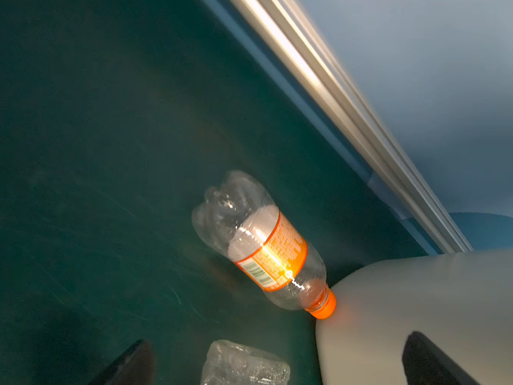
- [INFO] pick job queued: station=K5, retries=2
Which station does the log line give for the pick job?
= K5
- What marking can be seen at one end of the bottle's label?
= There is a striped barcode on a pale patch of the label.
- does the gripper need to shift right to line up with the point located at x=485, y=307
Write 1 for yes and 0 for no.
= 1
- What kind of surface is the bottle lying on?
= A dark green, smooth surface
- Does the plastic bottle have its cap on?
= Yes, it does.
